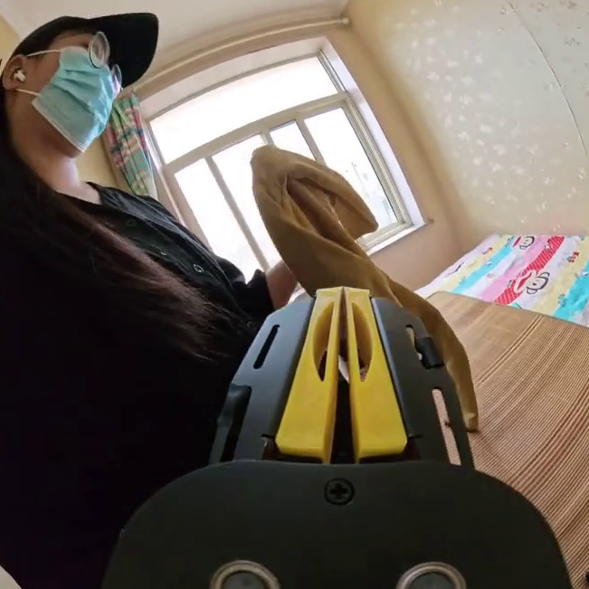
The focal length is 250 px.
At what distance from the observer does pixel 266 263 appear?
2.259 m

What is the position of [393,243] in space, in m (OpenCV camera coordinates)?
(0.854, -0.450, 2.084)

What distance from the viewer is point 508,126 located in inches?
39.54

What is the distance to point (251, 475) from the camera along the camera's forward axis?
0.048 metres

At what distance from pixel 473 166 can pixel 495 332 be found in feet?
4.743

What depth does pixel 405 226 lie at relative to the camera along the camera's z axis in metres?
2.195

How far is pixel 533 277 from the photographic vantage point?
90.3 centimetres

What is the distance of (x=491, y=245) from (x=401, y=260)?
2.631 feet

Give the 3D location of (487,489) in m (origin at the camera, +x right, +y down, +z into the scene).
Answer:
(0.040, 0.043, 0.035)

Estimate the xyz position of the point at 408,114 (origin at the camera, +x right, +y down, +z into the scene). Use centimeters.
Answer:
(96.4, -164.9, 180.9)

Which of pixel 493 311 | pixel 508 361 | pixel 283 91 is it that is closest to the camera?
pixel 508 361

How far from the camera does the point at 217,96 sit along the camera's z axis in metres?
1.989

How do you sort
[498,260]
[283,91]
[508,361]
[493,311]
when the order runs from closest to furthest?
[508,361] → [493,311] → [498,260] → [283,91]

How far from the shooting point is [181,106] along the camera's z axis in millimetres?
1971

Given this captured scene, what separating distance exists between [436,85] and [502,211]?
1.104 meters

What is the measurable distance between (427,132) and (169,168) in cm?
232.6

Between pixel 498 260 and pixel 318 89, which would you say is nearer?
pixel 498 260

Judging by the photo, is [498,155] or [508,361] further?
[498,155]

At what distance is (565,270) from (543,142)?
78.2cm

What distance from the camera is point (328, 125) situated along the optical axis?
7.014ft

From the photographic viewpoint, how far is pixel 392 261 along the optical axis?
2.112 metres

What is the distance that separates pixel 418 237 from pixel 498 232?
0.723 metres

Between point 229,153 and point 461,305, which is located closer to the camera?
point 461,305
